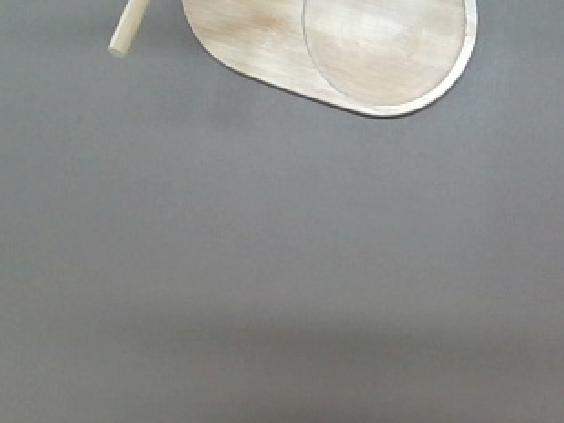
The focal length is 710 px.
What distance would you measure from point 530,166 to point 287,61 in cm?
19.8

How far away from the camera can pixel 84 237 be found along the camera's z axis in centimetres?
57.8

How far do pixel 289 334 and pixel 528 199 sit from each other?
214 mm

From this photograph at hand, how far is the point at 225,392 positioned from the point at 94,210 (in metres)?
0.17

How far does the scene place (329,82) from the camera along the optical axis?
0.53 m

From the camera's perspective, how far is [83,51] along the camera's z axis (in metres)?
0.57

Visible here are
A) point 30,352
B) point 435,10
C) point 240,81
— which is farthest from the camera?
point 30,352

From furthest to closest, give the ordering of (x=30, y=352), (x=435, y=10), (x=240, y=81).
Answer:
(x=30, y=352), (x=240, y=81), (x=435, y=10)

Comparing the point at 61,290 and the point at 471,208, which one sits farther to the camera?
the point at 61,290

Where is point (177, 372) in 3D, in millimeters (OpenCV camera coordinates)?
(-82, 130, 574)

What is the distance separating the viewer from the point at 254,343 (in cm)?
56.4

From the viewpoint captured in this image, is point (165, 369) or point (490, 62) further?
point (165, 369)

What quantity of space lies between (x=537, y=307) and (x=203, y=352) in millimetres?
267

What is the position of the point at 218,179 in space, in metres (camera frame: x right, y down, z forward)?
(-0.047, -0.023, 0.560)

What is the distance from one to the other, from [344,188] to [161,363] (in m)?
0.20

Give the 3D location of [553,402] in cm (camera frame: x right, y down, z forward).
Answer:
(21.7, 15.2, 53.1)

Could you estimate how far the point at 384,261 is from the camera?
0.55m

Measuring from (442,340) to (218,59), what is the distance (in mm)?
272

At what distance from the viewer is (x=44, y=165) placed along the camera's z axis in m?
0.58

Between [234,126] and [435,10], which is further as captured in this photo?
[234,126]

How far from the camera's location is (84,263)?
1.899 feet

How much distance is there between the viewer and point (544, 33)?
51.9cm

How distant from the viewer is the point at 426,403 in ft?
1.79
